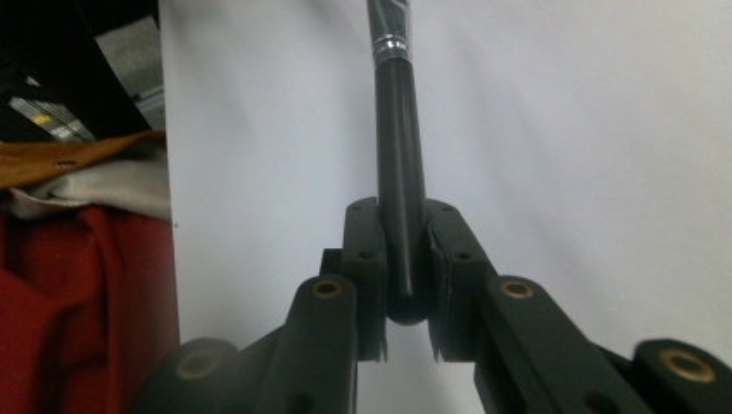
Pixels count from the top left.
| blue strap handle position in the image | not in frame |
